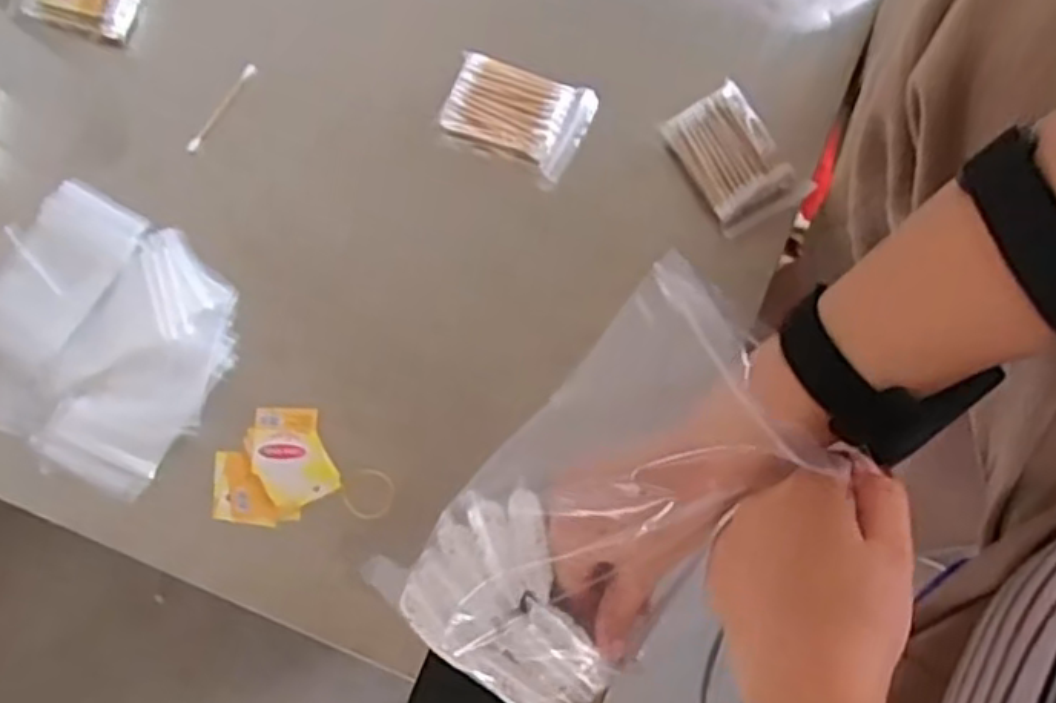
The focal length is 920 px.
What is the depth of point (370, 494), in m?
0.57
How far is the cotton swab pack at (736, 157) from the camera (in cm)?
58.5
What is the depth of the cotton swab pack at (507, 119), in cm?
60.1
